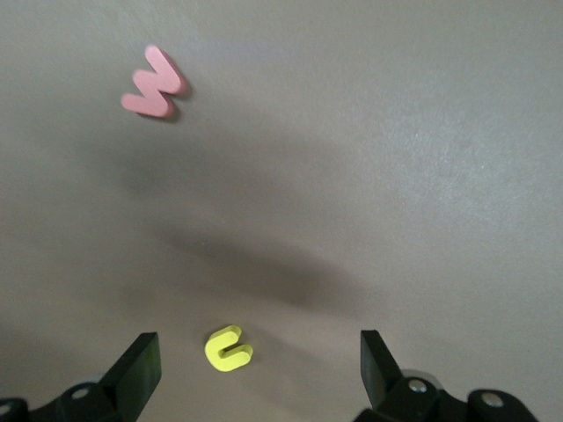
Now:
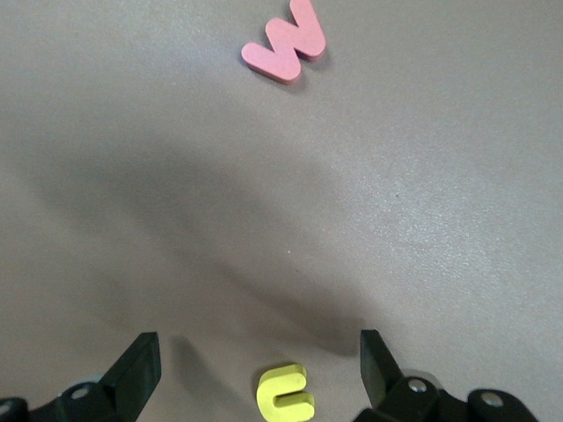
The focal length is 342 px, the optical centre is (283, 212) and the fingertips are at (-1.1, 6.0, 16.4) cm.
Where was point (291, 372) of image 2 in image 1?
[227, 331]
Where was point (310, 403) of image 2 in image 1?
[246, 351]
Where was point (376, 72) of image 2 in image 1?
[229, 89]
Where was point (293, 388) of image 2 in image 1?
[230, 342]
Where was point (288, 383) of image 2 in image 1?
[226, 340]
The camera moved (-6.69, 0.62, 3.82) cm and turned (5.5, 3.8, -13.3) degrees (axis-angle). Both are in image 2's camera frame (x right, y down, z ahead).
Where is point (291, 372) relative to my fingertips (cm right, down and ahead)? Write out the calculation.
Same point in image 1: (227, 331)
Lens distortion: small
Without the rotation = (227, 331) rotated by (-5.5, -3.8, 13.3) degrees = (170, 351)
Parallax in x = 170 - 291 = -121 px
Pixels from centre = 170 - 283 = -113 px
Depth = (focal length × move right - pixels from centre × move ahead) / parallax = (342 × (-6.69) - (-113) × 3.82) / (-121) = (-2287.98 - (-431.66)) / (-121) = -1856.32 / (-121) = 15.3 cm
Right of the camera = (x - centre x) × depth / focal length = (291 - 283) × 15.3 / 342 = 0.4 cm
Down from the camera = (y - centre y) × depth / focal length = (372 - 212) × 15.3 / 342 = 7.2 cm
From the fingertips = (right, down, depth) - fingertips = (0.4, 7.2, 15.3) - (-1.1, 6.0, 16.4) = (1.5, 1.2, -1.1) cm
Would closing now pinch that exact spot? maybe
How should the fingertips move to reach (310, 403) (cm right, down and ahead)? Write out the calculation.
Same point in image 1: (246, 351)
Lens distortion: small
Without the rotation = (246, 351) rotated by (-5.5, -3.8, 13.3) degrees = (184, 377)
Parallax in x = 184 - 310 = -126 px
Pixels from centre = 184 - 283 = -99 px
Depth = (focal length × move right - pixels from centre × move ahead) / parallax = (342 × (-6.69) - (-99) × 3.82) / (-126) = (-2287.98 - (-378.18)) / (-126) = -1909.8 / (-126) = 15.2 cm
Right of the camera = (x - centre x) × depth / focal length = (310 - 283) × 15.2 / 342 = 1.2 cm
Down from the camera = (y - centre y) × depth / focal length = (403 - 212) × 15.2 / 342 = 8.5 cm
From the fingertips = (right, down, depth) - fingertips = (1.2, 8.5, 15.2) - (-1.1, 6.0, 16.4) = (2.3, 2.5, -1.2) cm
Would closing now pinch that exact spot? no
